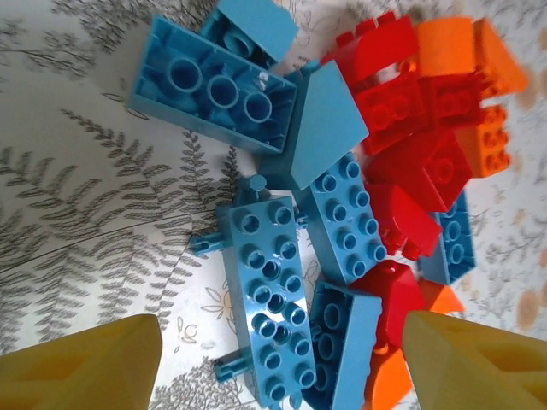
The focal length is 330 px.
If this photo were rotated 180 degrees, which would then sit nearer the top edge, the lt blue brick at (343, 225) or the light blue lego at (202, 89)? the lt blue brick
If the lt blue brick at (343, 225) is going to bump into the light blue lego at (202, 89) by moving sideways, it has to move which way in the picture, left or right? left
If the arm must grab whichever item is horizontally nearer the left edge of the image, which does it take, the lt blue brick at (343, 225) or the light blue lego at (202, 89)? the light blue lego
